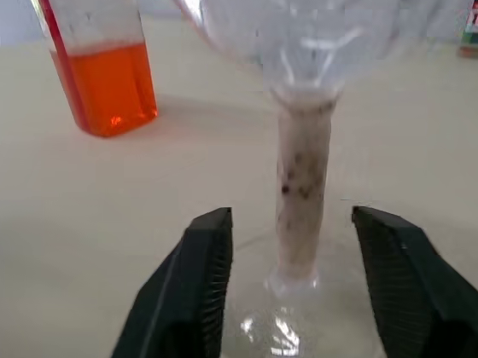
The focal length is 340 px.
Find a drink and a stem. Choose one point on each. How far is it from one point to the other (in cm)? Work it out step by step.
Drink: pixel (107, 84), depth: about 23.1 cm
Stem: pixel (306, 126), depth: about 7.8 cm
Offset across the image: about 12.8 cm
Depth offset = 23.1 - 7.8 = 15.3 cm
Distance = sqrt(offset across the image^2 + depth offset^2) = sqrt(12.8^2 + 15.3^2) = 19.9 cm
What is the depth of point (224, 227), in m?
0.09
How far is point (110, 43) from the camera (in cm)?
22.4
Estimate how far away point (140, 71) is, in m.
0.24
